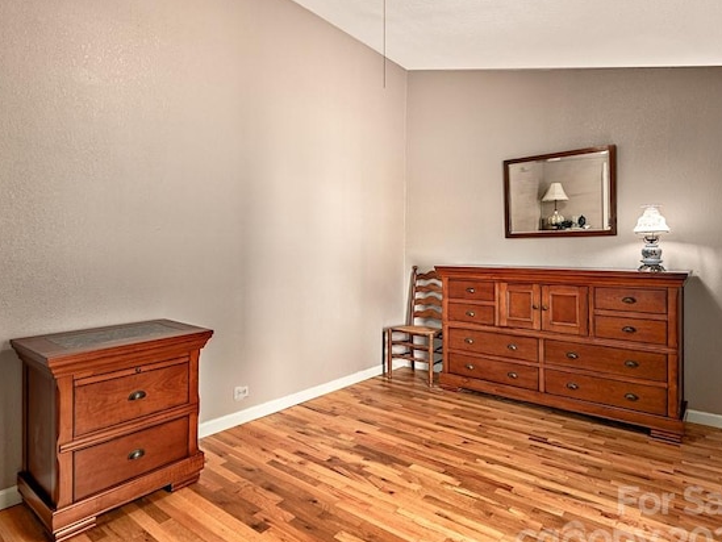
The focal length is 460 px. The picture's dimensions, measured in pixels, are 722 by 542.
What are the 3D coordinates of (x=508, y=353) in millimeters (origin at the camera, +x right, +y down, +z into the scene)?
(1134, 635, 3632)

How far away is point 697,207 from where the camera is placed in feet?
10.8

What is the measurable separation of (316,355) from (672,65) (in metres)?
3.23

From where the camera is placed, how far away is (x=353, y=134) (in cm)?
403

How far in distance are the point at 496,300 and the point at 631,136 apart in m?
1.57

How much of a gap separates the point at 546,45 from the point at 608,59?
49cm

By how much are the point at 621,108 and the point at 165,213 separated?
3355mm

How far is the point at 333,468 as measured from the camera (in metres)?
2.49

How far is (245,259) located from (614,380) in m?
2.62

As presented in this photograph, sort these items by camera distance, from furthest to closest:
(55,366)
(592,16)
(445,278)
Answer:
(445,278), (592,16), (55,366)

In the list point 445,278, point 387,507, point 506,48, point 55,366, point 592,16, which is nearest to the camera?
point 55,366

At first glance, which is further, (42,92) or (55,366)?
(42,92)

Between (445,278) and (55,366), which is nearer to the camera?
(55,366)

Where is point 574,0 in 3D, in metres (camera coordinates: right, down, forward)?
(1.09, -1.40, 2.41)

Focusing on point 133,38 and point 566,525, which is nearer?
point 566,525

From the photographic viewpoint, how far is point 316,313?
371cm

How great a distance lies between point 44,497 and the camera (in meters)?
1.89

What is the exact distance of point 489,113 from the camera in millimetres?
4209

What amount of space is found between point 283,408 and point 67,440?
1.72m

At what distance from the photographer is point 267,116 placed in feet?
10.6

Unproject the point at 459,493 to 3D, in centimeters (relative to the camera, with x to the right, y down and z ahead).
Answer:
(47, 108, 226)

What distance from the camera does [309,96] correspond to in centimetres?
358

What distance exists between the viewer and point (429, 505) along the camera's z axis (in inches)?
84.9
